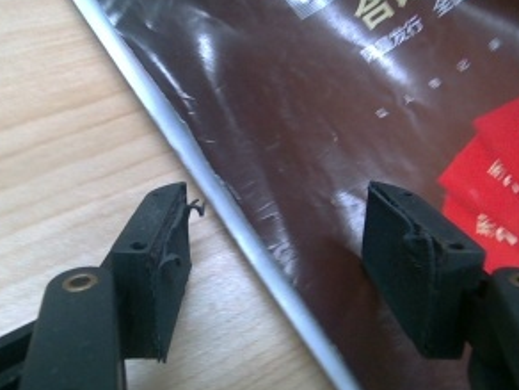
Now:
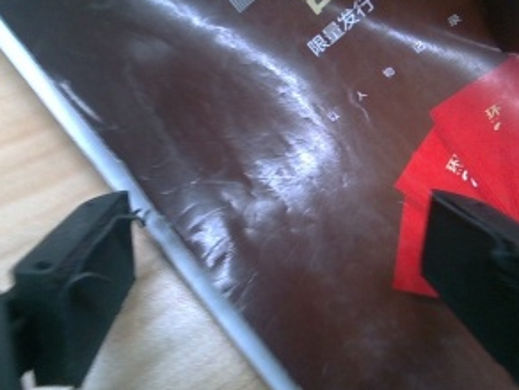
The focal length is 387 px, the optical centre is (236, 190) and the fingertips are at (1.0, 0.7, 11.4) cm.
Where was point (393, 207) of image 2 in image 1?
[436, 200]
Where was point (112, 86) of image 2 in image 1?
[191, 70]
